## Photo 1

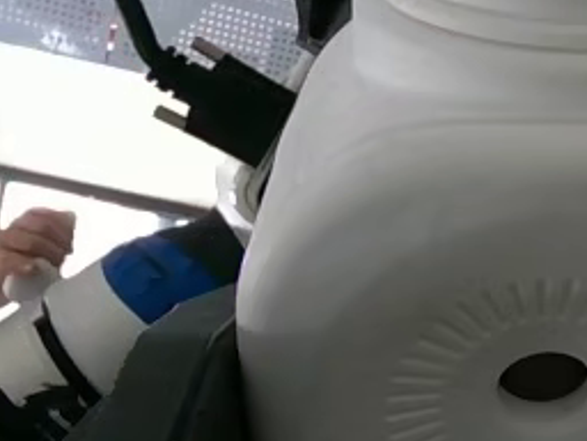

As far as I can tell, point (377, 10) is 3.2 inches from the camera.
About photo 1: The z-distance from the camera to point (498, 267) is 2.8 inches.
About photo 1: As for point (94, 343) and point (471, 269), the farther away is point (94, 343).
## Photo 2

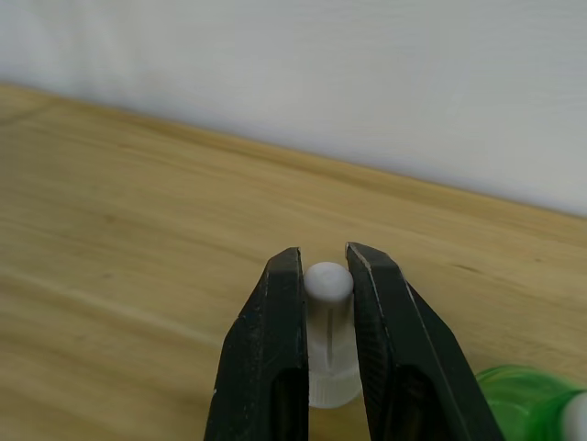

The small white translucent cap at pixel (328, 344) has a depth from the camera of 3.7 inches.
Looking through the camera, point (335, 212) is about 8.3 inches away.
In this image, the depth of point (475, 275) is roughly 7.2 inches.
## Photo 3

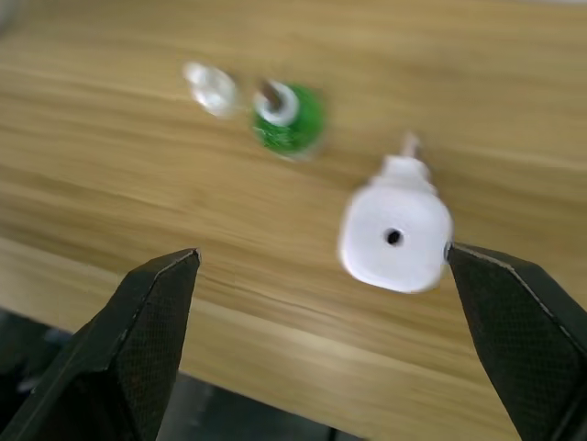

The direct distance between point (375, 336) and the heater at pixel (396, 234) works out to 3.9 inches.
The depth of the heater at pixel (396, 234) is 6.2 inches.
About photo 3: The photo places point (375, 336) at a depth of 9.0 inches.
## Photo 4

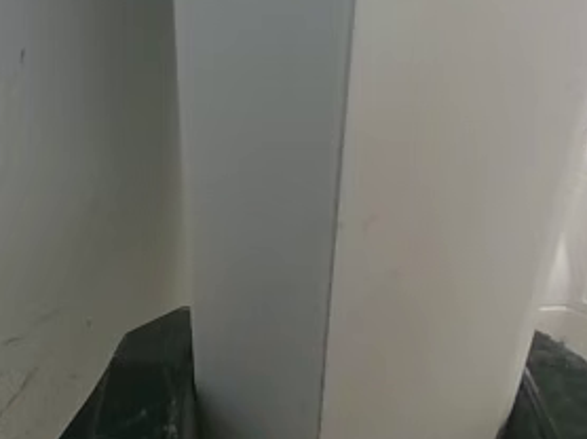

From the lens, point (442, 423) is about 2.7 inches away.
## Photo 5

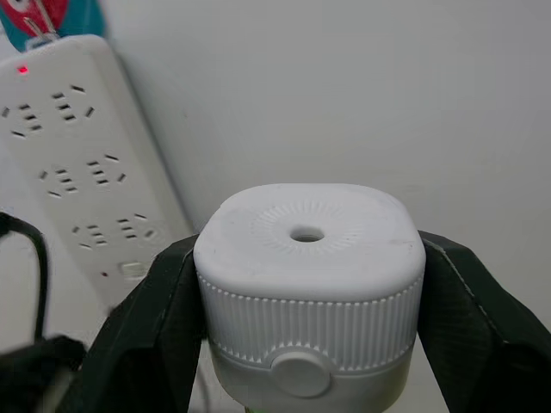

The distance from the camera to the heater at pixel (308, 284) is 2.6 inches.
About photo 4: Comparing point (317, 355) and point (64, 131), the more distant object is point (64, 131).
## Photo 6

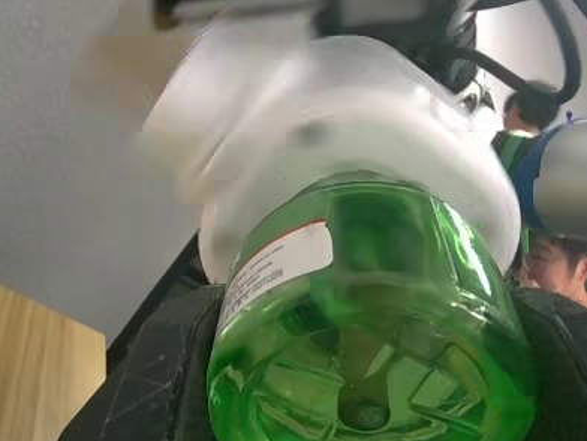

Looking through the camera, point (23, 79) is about 24.0 inches away.
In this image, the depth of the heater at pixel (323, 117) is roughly 4.1 inches.
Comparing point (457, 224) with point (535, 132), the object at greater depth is point (535, 132).
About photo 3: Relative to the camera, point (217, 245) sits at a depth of 10.0 inches.
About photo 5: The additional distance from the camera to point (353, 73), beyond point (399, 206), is 3.7 inches.
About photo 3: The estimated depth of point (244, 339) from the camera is 9.7 inches.
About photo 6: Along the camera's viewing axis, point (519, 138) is 12.8 inches out.
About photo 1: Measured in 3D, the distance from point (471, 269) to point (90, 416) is 1.3 inches.
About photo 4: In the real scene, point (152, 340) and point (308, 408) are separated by 0.8 inches, point to point.
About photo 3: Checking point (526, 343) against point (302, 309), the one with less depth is point (526, 343).
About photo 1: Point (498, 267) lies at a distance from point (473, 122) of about 0.5 inches.
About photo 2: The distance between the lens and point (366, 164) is 9.3 inches.
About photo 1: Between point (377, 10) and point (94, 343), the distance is 10.6 inches.
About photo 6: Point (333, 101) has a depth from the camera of 4.2 inches.
